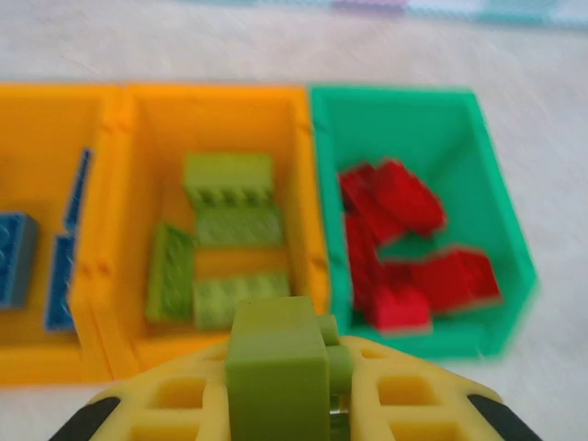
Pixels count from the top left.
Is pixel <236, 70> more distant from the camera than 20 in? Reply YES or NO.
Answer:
NO.
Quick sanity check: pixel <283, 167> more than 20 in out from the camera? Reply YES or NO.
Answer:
NO.
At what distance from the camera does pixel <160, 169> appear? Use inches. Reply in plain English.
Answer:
Looks like 10.7 in.
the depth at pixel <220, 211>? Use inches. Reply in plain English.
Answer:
It's 10.6 in away.
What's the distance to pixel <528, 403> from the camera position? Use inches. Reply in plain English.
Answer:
That's 10.0 in.
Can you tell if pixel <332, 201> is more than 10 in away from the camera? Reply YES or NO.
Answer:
NO.
